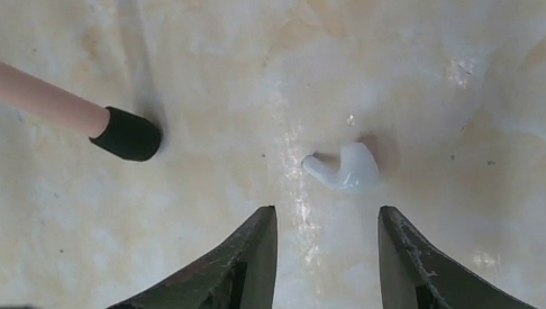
From the camera, how far is point <446, 133>? (in inches) -> The distance between the lens and point <446, 133> is 6.3 inches.
depth of point <30, 110>
(in inches) -> The estimated depth of point <30, 110> from the camera is 7.5 inches.
What is the depth value of point <264, 289>? (in inches) -> Relative to the camera, point <264, 289> sits at a depth of 4.6 inches.
